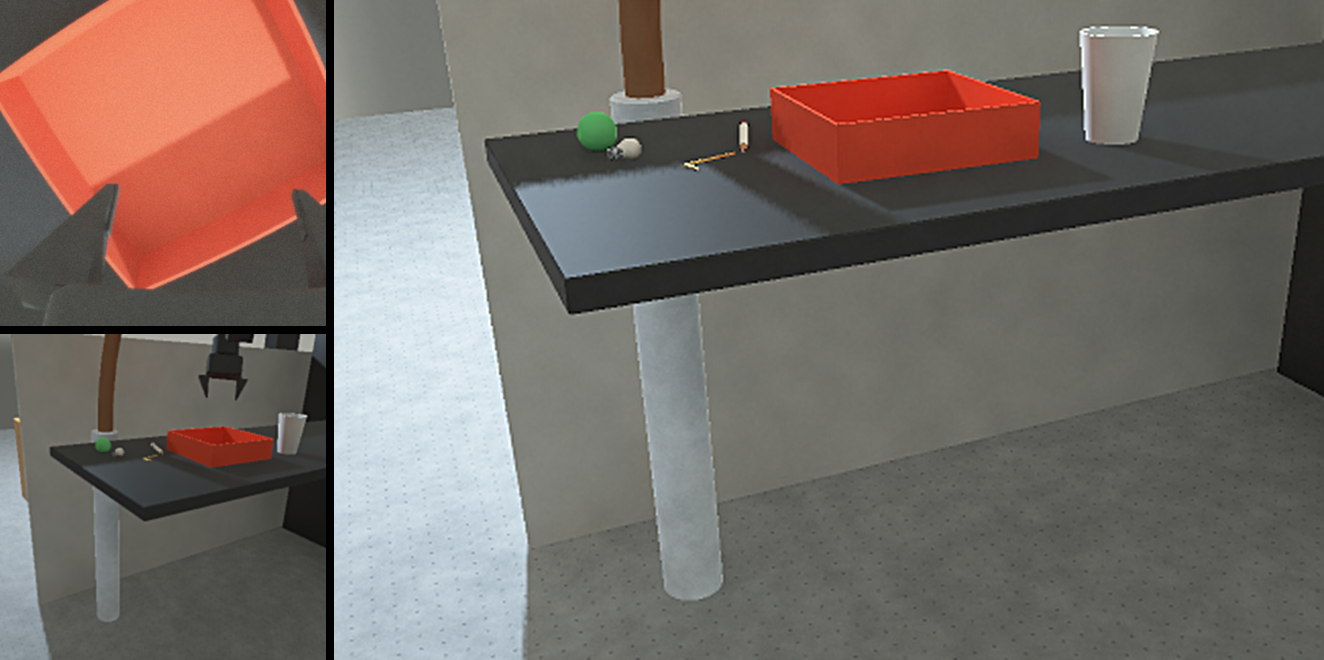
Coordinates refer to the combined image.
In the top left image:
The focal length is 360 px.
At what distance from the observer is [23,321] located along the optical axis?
39.9 cm

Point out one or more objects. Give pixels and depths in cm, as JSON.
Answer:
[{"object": "bin", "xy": [185, 111], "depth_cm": 29.9}]

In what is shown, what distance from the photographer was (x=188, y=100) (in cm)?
29.5

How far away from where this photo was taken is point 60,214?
34.0 cm

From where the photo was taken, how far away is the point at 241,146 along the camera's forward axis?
1.014 feet

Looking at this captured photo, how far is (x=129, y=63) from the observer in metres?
0.285
